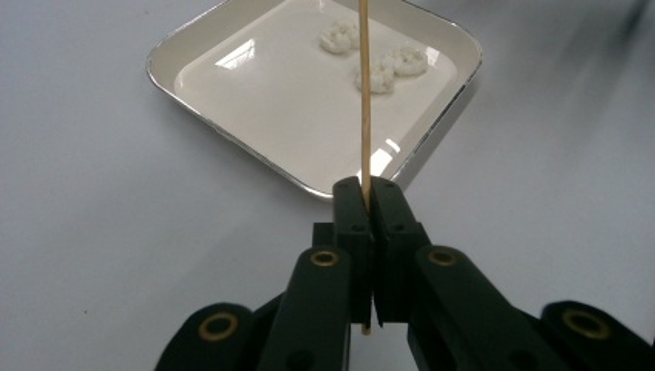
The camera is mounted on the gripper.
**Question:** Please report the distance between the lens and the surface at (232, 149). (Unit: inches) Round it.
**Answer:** 7 inches

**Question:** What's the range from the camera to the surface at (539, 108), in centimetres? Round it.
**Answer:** 20 centimetres

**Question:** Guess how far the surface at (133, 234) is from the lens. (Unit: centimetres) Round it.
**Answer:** 15 centimetres

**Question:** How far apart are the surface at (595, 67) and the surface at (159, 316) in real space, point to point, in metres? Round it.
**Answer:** 0.29 metres

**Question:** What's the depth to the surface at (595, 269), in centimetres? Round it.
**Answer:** 15 centimetres

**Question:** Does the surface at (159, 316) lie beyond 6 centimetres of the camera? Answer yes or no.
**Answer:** Yes

